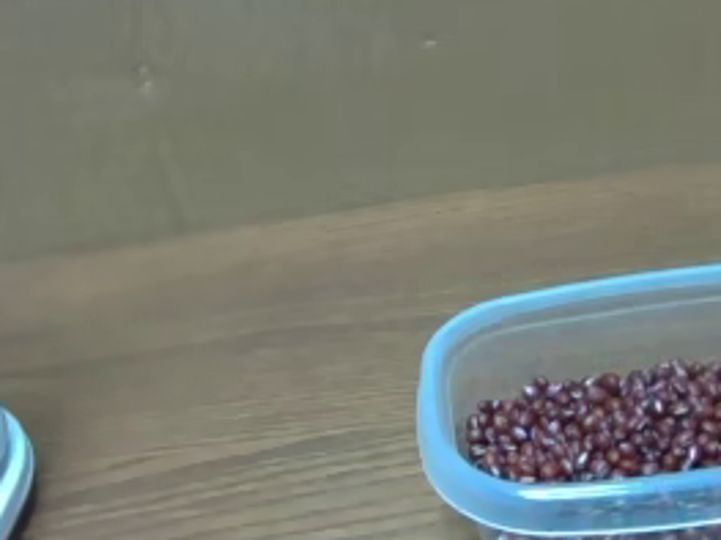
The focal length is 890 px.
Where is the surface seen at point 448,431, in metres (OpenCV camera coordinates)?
(0.029, 0.052, 0.292)

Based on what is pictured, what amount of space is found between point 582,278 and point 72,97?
362 mm

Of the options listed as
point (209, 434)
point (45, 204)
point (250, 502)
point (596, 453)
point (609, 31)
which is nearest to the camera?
point (596, 453)

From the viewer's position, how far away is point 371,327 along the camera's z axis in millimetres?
492

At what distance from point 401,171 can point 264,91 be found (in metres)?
0.110

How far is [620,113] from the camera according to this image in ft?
1.979

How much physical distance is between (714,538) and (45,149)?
20.48 inches

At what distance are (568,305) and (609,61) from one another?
29.7cm

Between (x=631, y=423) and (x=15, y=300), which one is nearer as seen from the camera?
(x=631, y=423)

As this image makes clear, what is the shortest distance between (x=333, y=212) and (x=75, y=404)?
9.23 inches

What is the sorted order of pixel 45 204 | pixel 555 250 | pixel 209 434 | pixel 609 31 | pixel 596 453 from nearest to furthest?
pixel 596 453 → pixel 209 434 → pixel 555 250 → pixel 609 31 → pixel 45 204

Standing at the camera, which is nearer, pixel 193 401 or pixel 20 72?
pixel 193 401

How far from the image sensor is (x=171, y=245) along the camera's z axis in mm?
641

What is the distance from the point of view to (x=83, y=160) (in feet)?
2.083

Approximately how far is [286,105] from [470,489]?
15.62 inches

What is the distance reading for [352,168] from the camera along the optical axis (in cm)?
63.0

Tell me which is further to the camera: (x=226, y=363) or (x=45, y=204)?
(x=45, y=204)

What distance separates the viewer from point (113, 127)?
2.042 feet

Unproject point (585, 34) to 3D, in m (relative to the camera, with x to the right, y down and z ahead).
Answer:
(0.149, -0.157, 0.578)

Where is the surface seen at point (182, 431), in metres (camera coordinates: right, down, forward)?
(-0.086, 0.078, 0.442)

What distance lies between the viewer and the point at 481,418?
343 millimetres

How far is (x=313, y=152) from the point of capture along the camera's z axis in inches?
24.62

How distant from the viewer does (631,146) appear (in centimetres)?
61.4
